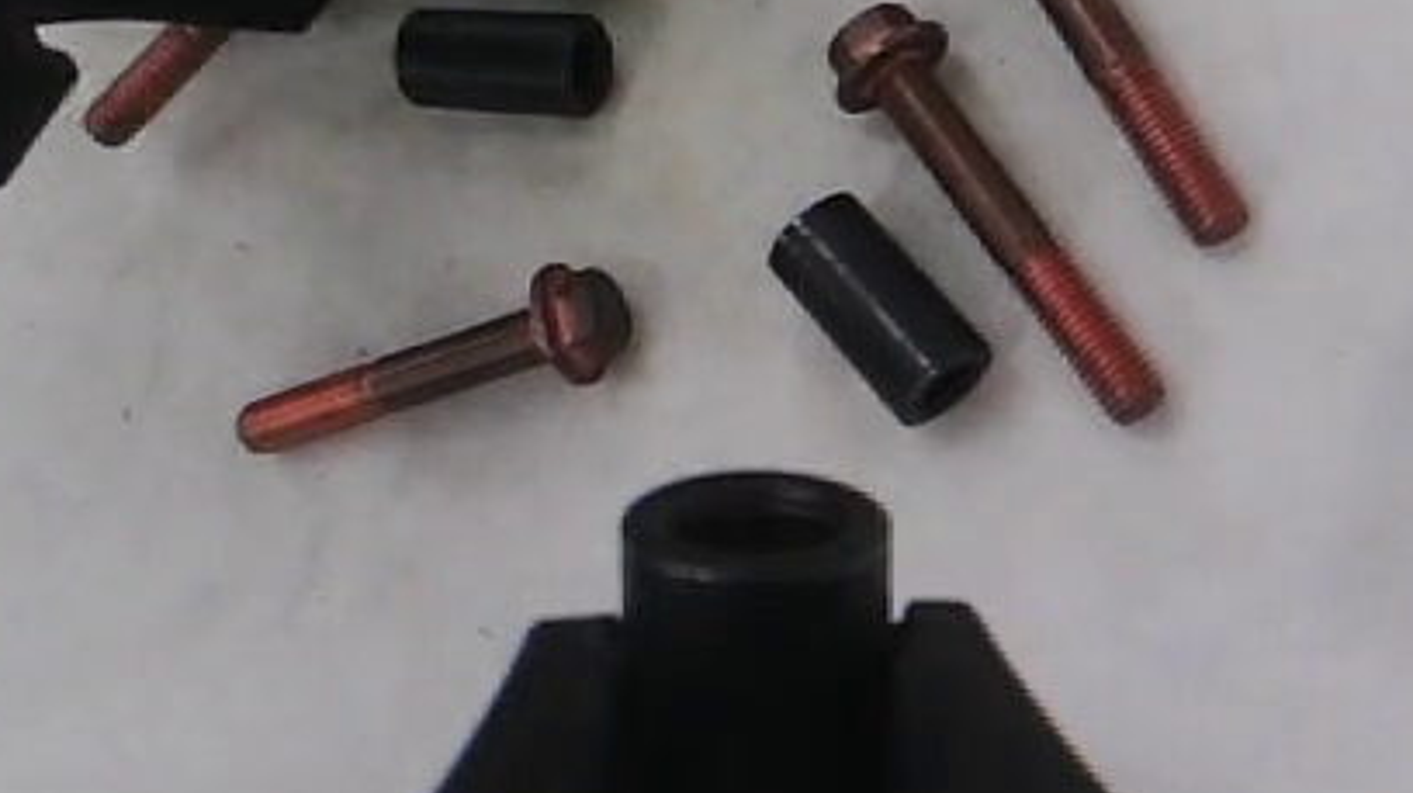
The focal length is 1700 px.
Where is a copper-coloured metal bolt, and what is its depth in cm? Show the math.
Pixel: (884, 57)
Edge pixels: (851, 21), (1160, 377)
Size in the image = sqrt((1160 - 851)^2 + (377 - 21)^2) = 471 px
Physical size ≈ 7.1 cm
Distance from the camera = focal length * physical size / size in the image = 1700 * 7.1 / 471 = 25.6 cm
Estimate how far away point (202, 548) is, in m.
0.303
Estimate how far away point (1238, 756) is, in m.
0.236
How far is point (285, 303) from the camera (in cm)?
31.0
